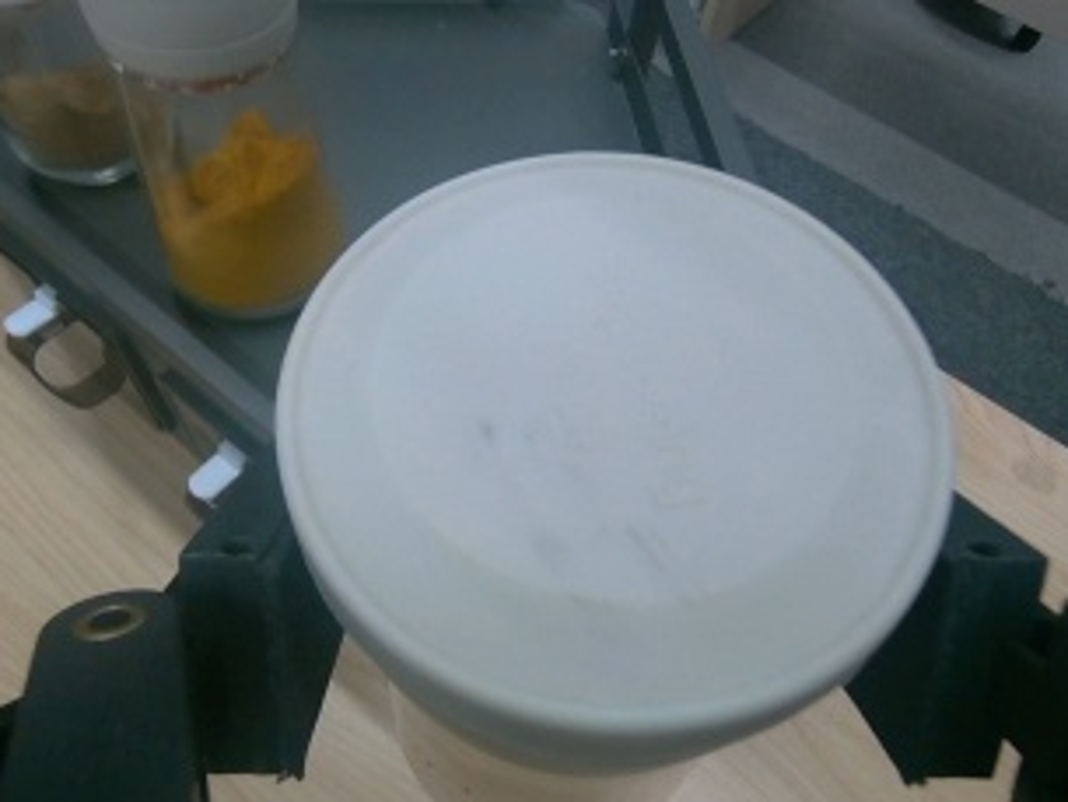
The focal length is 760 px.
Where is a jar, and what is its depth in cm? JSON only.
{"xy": [211, 103], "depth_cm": 19.4}
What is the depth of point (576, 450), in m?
0.06
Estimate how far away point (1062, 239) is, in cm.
135.7
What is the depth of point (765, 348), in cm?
7.0
